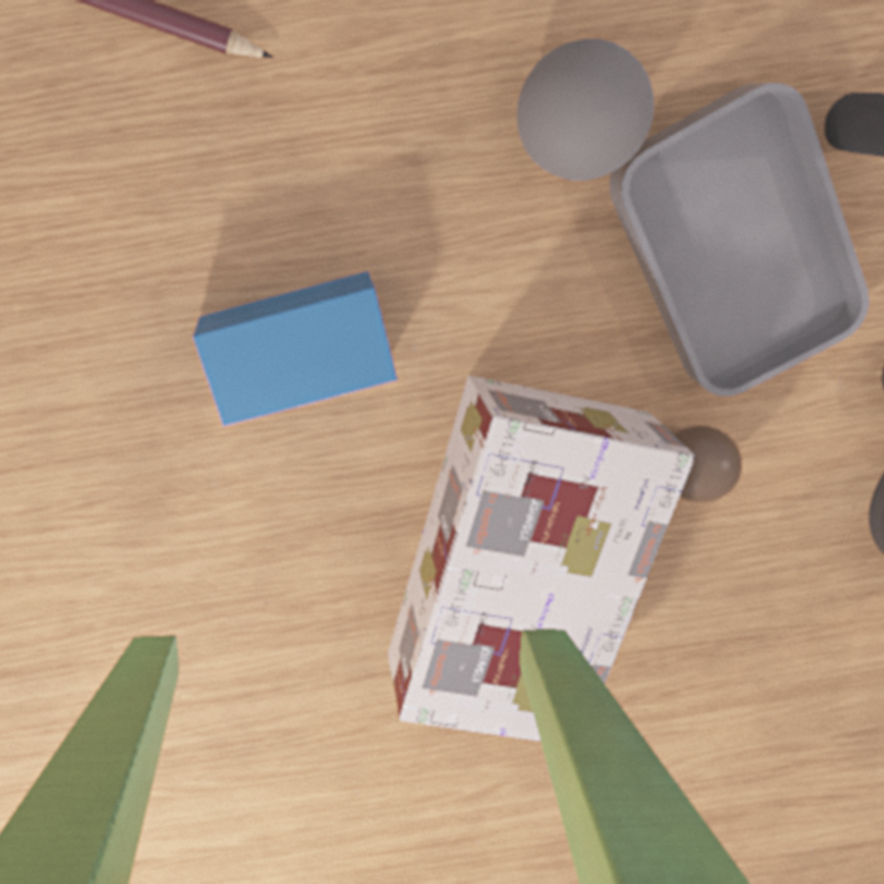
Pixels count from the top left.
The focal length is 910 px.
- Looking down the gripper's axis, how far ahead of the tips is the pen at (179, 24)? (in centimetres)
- Roughly 30.2 cm
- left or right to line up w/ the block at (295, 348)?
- Left
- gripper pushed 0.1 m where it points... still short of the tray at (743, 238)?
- Yes
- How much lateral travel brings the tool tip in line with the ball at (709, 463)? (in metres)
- Right by 0.178 m
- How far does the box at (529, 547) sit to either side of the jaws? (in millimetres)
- Right by 87 mm
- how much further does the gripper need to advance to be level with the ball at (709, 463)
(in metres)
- Roughly 0.287 m
